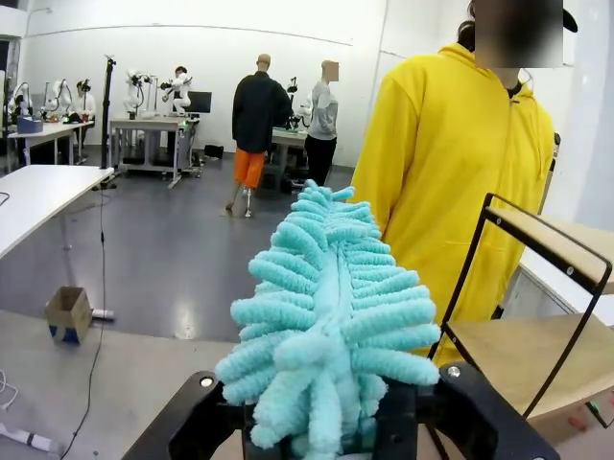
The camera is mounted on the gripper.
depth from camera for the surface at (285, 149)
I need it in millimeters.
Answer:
4704 mm
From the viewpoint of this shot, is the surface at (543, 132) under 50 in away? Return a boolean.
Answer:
true
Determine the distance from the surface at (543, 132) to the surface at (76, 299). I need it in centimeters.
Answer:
220.7 cm
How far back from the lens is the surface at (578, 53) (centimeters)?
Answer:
139.1 cm
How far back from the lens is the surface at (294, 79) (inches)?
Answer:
207.3 in
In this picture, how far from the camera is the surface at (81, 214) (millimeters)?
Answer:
3052 mm
